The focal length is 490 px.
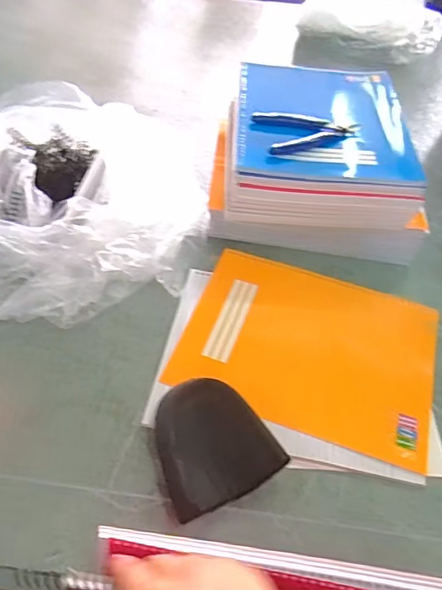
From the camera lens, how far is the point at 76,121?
65.5 centimetres

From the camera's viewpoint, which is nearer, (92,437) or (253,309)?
(92,437)

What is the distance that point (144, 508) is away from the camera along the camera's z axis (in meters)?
0.395

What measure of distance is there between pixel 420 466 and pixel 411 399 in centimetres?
6.4

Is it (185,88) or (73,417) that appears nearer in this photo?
(73,417)

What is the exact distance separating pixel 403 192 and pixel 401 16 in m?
0.743

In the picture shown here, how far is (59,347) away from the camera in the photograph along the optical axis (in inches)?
19.22

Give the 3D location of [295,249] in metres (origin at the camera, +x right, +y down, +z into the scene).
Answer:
(0.092, -0.057, 0.613)

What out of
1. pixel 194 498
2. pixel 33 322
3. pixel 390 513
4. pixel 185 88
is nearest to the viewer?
pixel 194 498

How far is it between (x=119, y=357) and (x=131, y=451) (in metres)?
0.102

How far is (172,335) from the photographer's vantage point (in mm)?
500

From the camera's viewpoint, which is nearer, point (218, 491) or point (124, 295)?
point (218, 491)

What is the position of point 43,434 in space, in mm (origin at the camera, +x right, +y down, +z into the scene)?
(-159, 125, 428)

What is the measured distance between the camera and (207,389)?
42.4 cm

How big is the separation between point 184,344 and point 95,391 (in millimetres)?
99

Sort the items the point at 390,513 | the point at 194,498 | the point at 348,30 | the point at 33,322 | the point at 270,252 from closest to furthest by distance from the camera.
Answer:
the point at 194,498
the point at 390,513
the point at 33,322
the point at 270,252
the point at 348,30

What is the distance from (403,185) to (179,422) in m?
0.343

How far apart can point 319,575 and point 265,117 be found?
0.473m

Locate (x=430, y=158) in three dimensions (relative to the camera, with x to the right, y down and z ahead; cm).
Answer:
(33.0, -21.5, 78.6)

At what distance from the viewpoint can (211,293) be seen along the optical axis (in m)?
0.537

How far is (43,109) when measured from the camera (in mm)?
650

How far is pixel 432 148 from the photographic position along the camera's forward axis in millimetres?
800

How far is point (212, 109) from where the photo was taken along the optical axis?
0.834 meters
